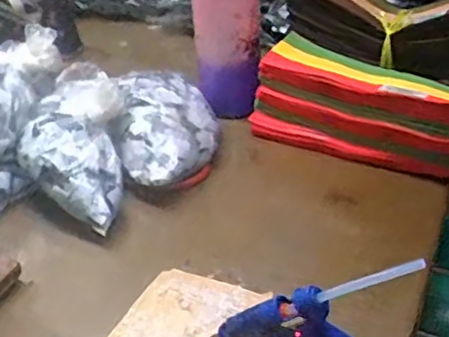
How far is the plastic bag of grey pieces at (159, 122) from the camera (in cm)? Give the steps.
Opposite edges: (165, 71), (167, 188)
True size ≈ 14.8 cm
Apparent size = sqrt((167 - 165)^2 + (188 - 71)^2) = 117 px
Focal length ≈ 610 px
Distance from the camera = focal length * true size / apparent size = 610 * 14.8 / 117 = 77.2 cm
